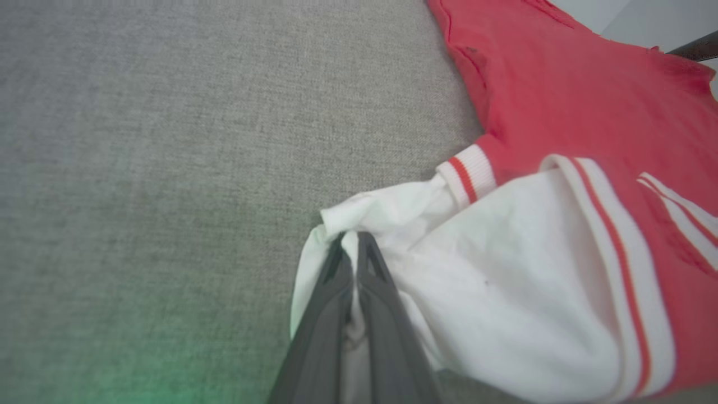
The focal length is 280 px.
Input: Say which is nearer to the lens: the spot at [254, 252] or the spot at [437, 131].
Output: the spot at [254, 252]
Input: How far from the spot at [254, 252] is the spot at [177, 363] in inches?
Output: 1.2 inches
Input: Depth reading at the spot at [423, 114] in inches?
Output: 4.7 inches
